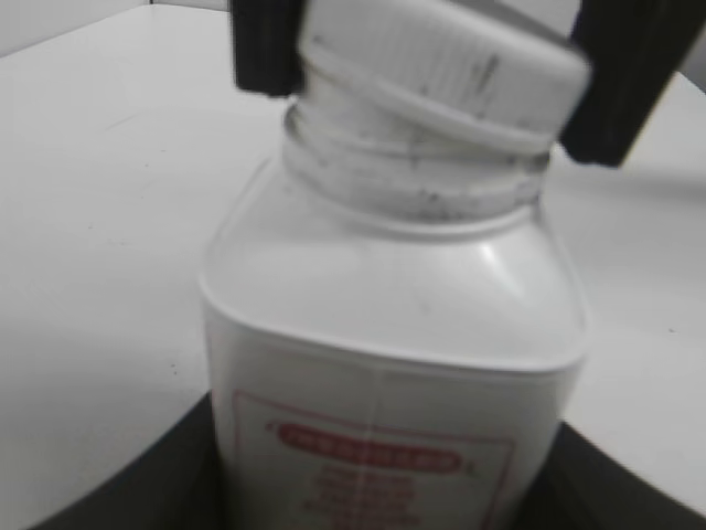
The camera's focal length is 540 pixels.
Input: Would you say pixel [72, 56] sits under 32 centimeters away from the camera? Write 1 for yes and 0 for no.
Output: 0
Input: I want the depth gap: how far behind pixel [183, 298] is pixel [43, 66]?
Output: Around 22.1 centimeters.
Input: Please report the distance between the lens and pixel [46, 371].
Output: Around 18.6 centimeters.
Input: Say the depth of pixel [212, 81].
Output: Around 45.1 centimeters.
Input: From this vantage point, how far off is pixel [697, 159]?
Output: Around 39.2 centimeters.
